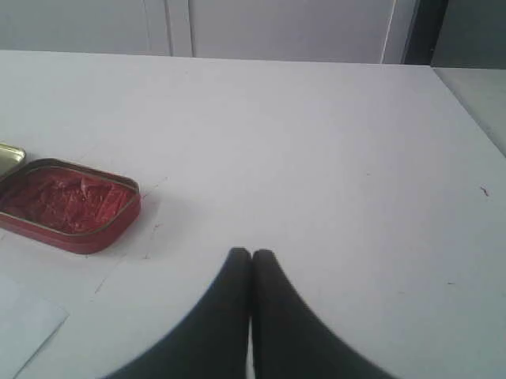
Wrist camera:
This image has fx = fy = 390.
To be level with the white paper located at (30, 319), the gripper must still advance 130 millimetres.
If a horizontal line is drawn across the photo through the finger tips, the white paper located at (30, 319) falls below it.
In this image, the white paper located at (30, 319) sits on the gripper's left.
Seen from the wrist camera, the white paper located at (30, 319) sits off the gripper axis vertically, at 128 millimetres down.
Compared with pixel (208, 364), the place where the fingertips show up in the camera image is higher.
